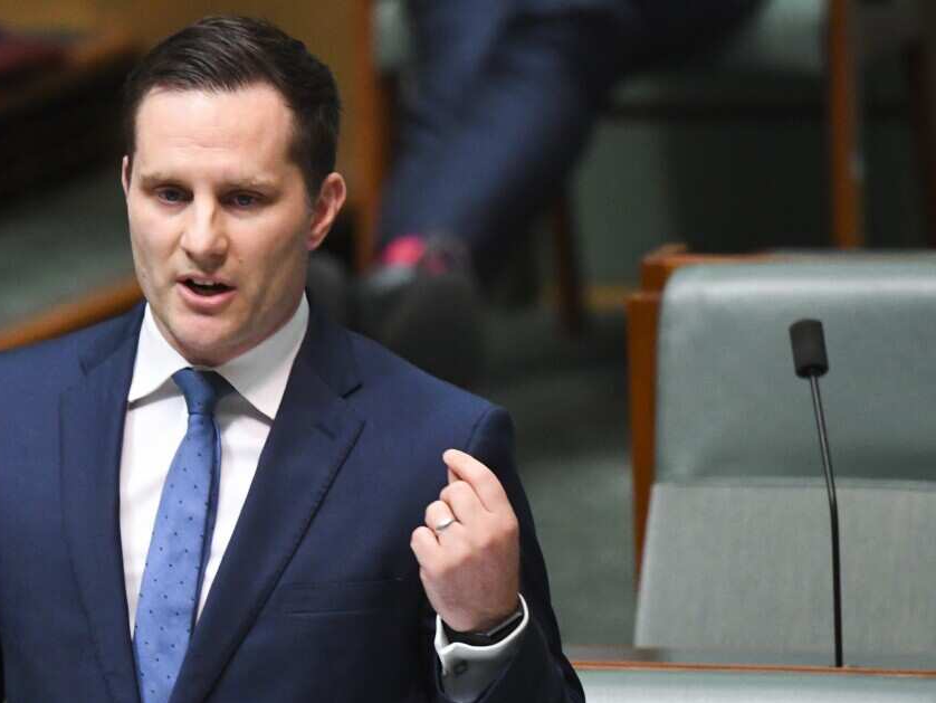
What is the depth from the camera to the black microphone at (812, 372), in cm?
863.3
